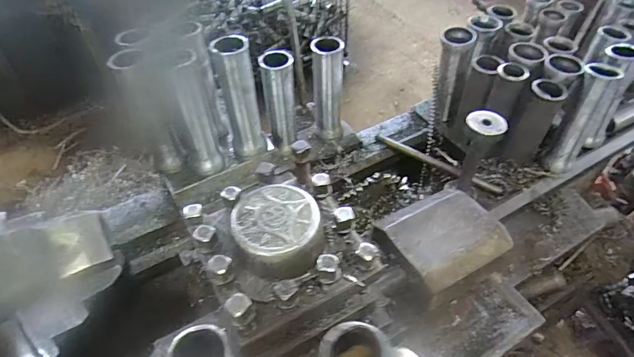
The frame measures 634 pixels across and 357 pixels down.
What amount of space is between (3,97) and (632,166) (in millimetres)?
2882

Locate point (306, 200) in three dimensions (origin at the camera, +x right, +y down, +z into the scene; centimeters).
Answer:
(-1.0, 2.2, 38.7)

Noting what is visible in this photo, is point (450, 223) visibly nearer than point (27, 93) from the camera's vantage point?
Yes

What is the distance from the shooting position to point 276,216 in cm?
37.5

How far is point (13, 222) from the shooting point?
1.501ft

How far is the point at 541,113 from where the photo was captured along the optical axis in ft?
2.219

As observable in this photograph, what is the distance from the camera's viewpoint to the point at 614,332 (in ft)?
4.071

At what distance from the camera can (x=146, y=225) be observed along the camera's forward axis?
0.650 meters

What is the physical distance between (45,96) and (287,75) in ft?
6.799

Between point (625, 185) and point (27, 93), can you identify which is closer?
point (625, 185)

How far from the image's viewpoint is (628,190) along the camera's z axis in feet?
4.925

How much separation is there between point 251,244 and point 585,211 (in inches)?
27.47

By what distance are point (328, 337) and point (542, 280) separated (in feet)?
2.581

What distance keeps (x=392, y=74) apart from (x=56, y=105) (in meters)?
1.873

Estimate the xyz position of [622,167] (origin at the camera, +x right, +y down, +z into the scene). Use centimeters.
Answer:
(113.4, -4.1, 147.7)

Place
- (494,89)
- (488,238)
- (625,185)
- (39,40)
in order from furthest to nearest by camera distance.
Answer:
(39,40) > (625,185) > (494,89) > (488,238)

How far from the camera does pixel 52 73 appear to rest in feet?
6.849

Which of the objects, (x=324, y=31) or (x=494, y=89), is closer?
(x=494, y=89)

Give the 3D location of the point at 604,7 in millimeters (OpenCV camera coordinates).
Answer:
(618, -367, 856)

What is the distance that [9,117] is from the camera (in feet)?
6.878

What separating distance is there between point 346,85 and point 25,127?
70.43 inches

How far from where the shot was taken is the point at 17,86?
2059 mm

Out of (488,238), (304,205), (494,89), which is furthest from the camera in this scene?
(494,89)
